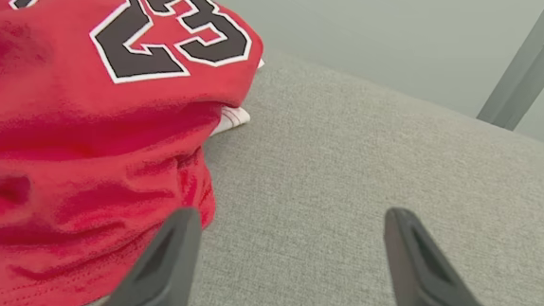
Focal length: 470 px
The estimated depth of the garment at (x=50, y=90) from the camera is 21.0 centimeters.
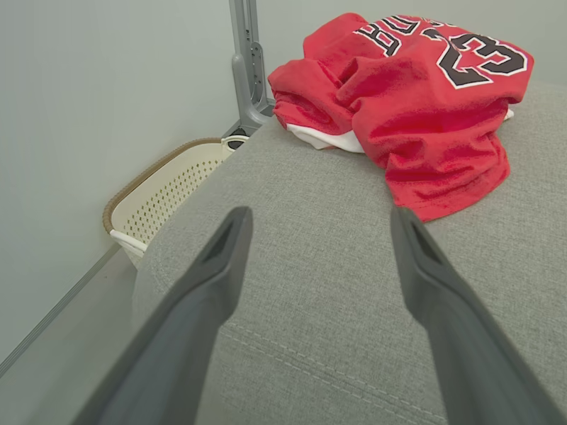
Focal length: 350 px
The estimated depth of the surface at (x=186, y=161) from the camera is 70.3 centimeters.
